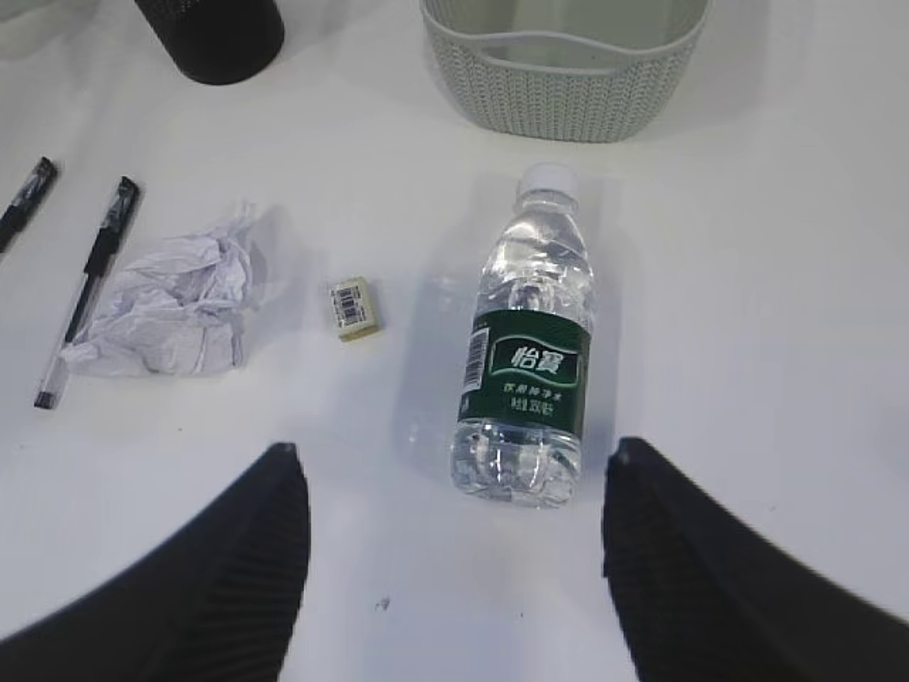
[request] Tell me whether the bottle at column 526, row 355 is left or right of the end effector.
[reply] right
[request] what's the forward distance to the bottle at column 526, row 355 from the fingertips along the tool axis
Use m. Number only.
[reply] 0.181
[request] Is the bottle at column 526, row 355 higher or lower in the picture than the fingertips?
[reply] higher
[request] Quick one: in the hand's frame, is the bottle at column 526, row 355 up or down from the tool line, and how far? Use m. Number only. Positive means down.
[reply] 0.075
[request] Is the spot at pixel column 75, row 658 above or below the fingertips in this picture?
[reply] below
